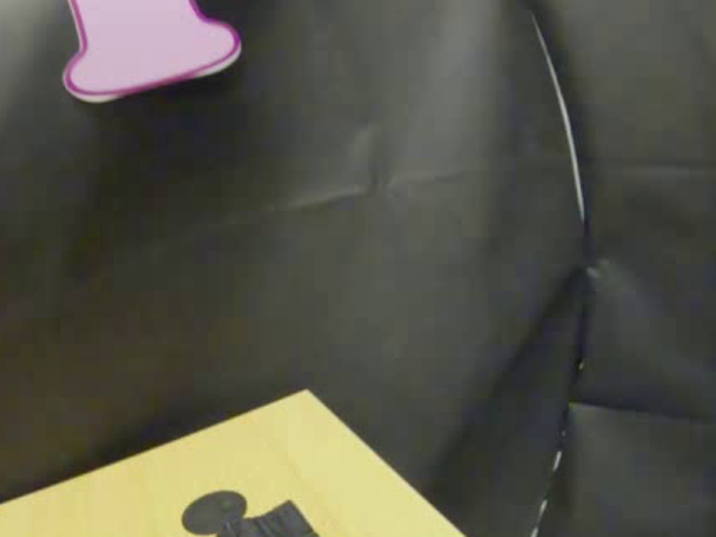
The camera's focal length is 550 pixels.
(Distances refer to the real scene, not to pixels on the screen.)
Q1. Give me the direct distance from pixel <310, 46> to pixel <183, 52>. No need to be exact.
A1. About 12 cm.

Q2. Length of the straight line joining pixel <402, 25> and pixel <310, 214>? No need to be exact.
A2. About 26 cm.

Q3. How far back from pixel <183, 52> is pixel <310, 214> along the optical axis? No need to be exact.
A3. About 8 cm.

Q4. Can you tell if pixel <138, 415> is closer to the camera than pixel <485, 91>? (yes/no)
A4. Yes.

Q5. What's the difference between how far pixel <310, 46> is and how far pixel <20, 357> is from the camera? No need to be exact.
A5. About 9 cm.

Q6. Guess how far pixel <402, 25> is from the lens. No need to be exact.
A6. About 51 cm.

